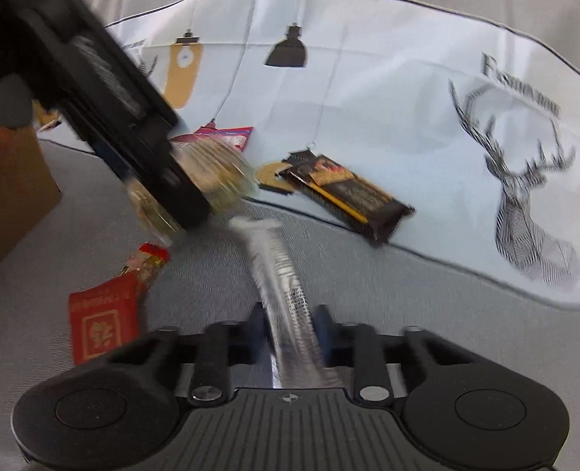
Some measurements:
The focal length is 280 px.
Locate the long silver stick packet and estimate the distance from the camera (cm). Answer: <279, 270>, 14.0 cm
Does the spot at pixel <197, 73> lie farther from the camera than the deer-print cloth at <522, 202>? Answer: yes
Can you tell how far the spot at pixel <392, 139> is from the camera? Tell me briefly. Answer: The camera is 26.8 cm from the spot at pixel <392, 139>.
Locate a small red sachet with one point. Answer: <99, 320>
